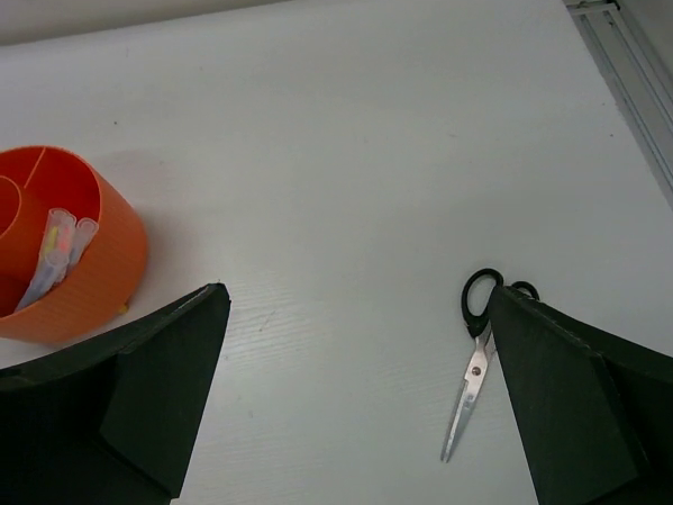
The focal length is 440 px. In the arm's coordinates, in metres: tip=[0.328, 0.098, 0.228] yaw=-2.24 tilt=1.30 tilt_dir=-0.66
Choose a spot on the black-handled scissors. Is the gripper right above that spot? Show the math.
Black-handled scissors: at (478, 324)
Where the gripper would land: (375, 380)
Offset right in the picture ≈ 0.085 m
Offset up in the picture ≈ 0.043 m
Picture right, in the arm's axes = (cos(yaw), sin(yaw)) = (cos(-2.24), sin(-2.24)) = (-0.620, -0.784)
Picture up, in the arm's axes = (-sin(yaw), cos(yaw)) = (0.784, -0.620)
Move = offset right × picture right + offset up × picture up = 0.085 × (-0.620, -0.784) + 0.043 × (0.784, -0.620) = (-0.019, -0.093) m
Target = tip + move = (0.328, 0.098) + (-0.019, -0.093) = (0.309, 0.005) m
Length of the move = √((-0.019)² + (-0.093)²) = 0.095 m
Lined up (within 0.02 m)? 0.095 ≥ 0.02, so no
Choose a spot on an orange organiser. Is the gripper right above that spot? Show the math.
Orange organiser: at (41, 178)
Where the gripper would land: (375, 380)
Offset right in the picture ≈ -0.266 m
Offset up in the picture ≈ 0.148 m
Picture right, in the arm's axes = (cos(yaw), sin(yaw)) = (cos(-2.24), sin(-2.24)) = (-0.620, -0.784)
Picture up, in the arm's axes = (-sin(yaw), cos(yaw)) = (0.784, -0.620)
Move = offset right × picture right + offset up × picture up = -0.266 × (-0.620, -0.784) + 0.148 × (0.784, -0.620) = (0.281, 0.117) m
Target = tip + move = (0.328, 0.098) + (0.281, 0.117) = (0.609, 0.215) m
Length of the move = √(0.281² + 0.117²) = 0.304 m
Lined up (within 0.02 m)? 0.304 ≥ 0.02, so no
